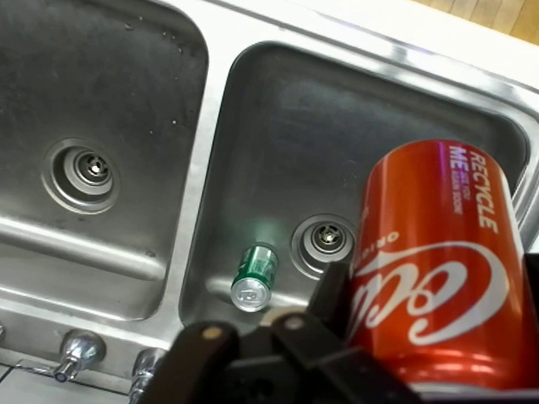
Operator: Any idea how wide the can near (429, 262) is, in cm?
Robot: approx. 5 cm
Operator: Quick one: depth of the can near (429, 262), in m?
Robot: approx. 0.14 m
